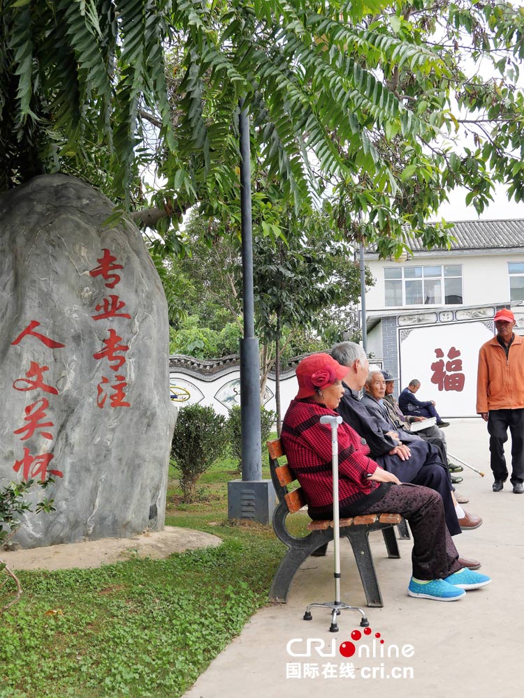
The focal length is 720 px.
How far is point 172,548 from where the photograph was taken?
5.39 meters

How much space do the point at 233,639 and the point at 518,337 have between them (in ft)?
18.9

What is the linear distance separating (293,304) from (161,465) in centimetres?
710

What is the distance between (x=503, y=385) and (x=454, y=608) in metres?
4.44

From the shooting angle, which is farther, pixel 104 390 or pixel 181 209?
pixel 181 209

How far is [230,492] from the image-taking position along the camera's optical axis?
6656mm

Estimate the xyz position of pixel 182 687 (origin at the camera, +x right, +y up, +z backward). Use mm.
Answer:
(-334, -1430, -3051)

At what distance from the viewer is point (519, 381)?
7961 millimetres

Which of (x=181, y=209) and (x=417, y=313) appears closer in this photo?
(x=181, y=209)

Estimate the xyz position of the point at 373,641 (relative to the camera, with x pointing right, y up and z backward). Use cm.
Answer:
(54, -143, -353)

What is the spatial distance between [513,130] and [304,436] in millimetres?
4923

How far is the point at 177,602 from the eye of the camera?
163 inches

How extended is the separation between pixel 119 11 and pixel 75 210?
8.01ft

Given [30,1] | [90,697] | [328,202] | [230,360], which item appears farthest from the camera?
[230,360]

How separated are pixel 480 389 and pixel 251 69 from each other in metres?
5.30

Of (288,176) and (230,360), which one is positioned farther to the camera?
(230,360)

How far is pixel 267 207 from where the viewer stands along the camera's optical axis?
859cm

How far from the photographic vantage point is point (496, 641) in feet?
11.5

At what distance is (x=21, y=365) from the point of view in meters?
5.40

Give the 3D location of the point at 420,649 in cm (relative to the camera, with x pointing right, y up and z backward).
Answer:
(75, -142, -342)

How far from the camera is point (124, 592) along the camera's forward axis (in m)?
4.32

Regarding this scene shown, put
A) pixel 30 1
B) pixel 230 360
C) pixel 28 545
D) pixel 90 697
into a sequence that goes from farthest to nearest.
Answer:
1. pixel 230 360
2. pixel 28 545
3. pixel 30 1
4. pixel 90 697

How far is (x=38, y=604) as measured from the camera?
13.2 ft
